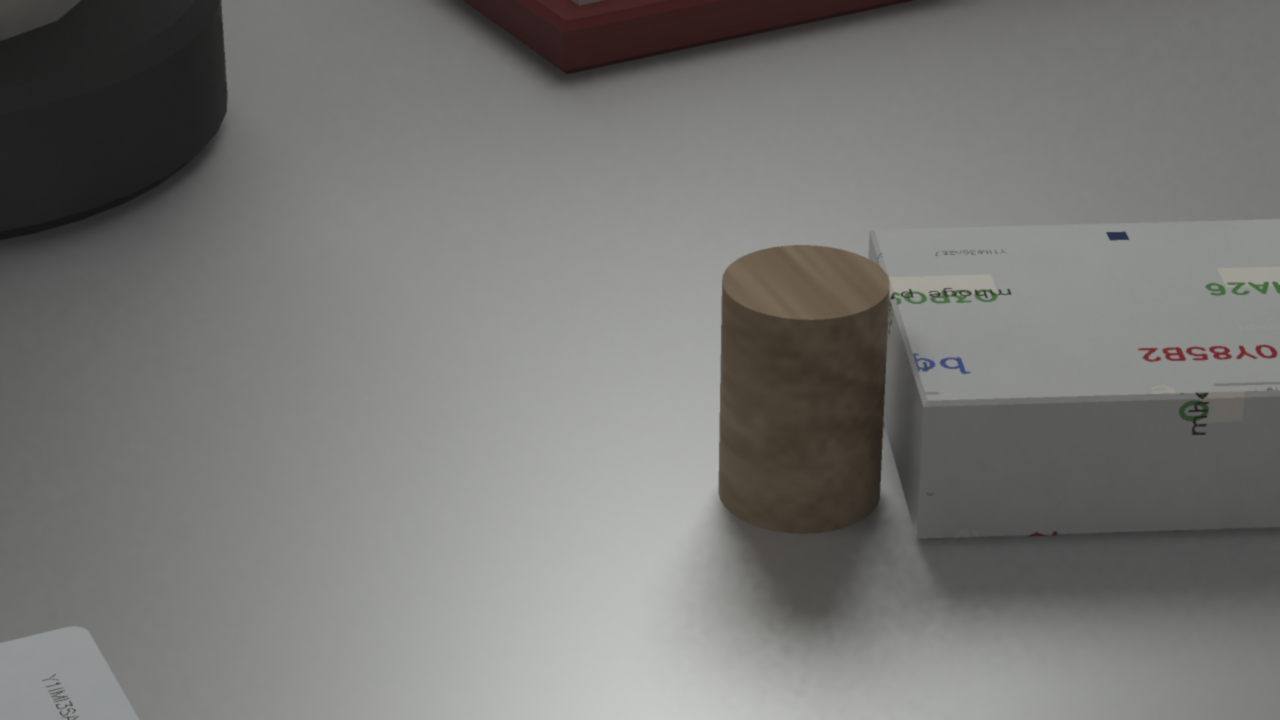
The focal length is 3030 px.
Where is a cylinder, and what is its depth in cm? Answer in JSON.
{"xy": [802, 388], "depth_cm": 53.7}
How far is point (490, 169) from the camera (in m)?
0.69
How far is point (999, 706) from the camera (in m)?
0.50
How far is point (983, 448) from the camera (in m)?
0.54
